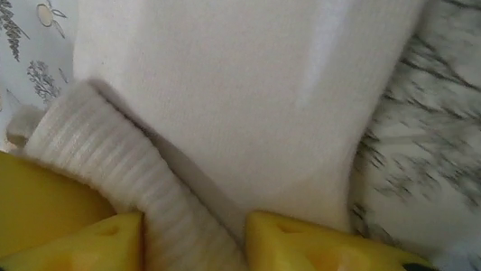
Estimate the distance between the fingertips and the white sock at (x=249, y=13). About 2.2 in.
